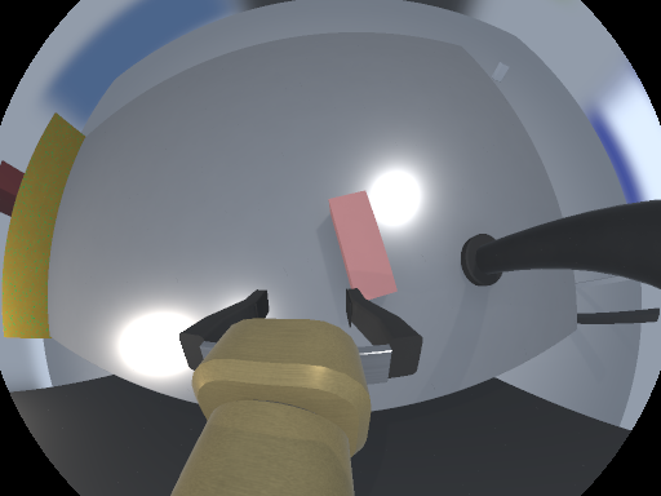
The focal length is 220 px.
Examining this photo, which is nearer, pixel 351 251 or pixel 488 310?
pixel 351 251

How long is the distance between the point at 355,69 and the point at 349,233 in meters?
0.476

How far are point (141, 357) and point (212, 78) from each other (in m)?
0.790

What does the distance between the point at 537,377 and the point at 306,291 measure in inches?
63.77

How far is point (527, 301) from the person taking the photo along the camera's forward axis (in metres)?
0.299

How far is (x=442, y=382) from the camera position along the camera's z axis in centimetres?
28.2

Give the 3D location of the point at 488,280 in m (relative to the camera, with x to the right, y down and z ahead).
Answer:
(0.262, 0.055, 0.295)

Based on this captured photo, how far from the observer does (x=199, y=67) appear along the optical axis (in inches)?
19.88

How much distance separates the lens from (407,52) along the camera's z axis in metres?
0.462

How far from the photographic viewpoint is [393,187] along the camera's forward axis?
14.06 inches

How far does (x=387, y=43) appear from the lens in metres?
0.477

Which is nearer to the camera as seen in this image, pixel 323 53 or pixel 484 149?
pixel 484 149

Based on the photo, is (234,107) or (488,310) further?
(234,107)

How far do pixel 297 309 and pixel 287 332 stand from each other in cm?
26.5

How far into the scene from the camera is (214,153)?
0.395 metres

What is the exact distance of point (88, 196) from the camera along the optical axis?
41.8 cm

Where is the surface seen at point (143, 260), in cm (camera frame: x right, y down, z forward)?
(-40.2, 2.6, 35.2)

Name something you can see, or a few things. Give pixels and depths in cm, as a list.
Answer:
- block (362, 246): 28.3 cm
